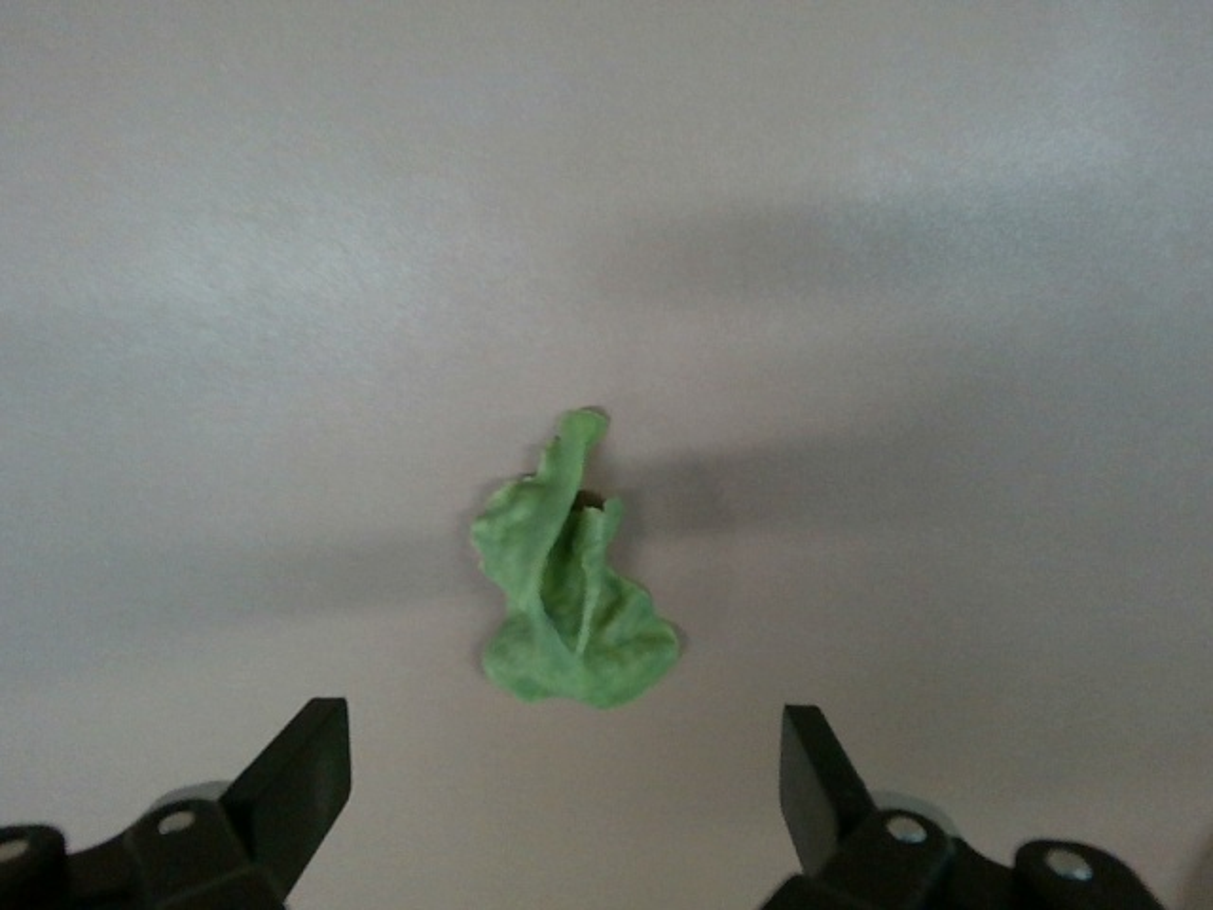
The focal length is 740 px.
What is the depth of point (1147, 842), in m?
0.342
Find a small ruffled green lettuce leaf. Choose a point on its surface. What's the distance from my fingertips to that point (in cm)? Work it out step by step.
Where the fingertips would meet: pixel (566, 740), depth ≈ 16.4 cm
Small ruffled green lettuce leaf: pixel (582, 636), depth ≈ 26.3 cm
Forward = object depth − fingertip depth = 26.3 − 16.4 = 9.9 cm
Right of the fingertips ≈ 0.0 cm
Down from the fingertips ≈ 0.0 cm
Straight-line distance = √(forward² + right² + down²) = √(9.9² + 0.0² + 0.0²) = 9.9 cm
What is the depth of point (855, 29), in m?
0.251
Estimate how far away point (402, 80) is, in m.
0.252
